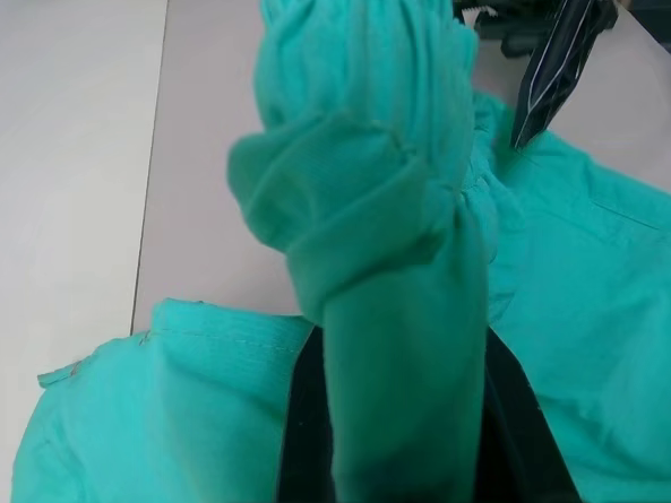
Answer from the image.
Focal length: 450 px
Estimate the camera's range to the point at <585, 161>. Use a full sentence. The camera is separated from the point at <585, 161> by 22 cm.
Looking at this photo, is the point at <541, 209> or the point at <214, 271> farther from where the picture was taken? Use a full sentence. Between the point at <541, 209> and the point at <214, 271>, the more distant from the lens is the point at <214, 271>.
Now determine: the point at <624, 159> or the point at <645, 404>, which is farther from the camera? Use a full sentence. Depth comparison of the point at <624, 159> and the point at <645, 404>: the farther is the point at <624, 159>.
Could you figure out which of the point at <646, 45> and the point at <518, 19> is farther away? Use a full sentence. Comparing how far the point at <646, 45> and the point at <518, 19> are from the camera, the farther is the point at <646, 45>.
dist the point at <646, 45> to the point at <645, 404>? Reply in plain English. Straight-line distance, the point at <646, 45> to the point at <645, 404>: 26 cm.
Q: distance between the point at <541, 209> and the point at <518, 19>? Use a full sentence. Measured in 3D, the distance from the point at <541, 209> to the point at <518, 19> is 12 cm.
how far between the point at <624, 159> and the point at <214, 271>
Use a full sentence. The point at <624, 159> and the point at <214, 271> are 26 cm apart.
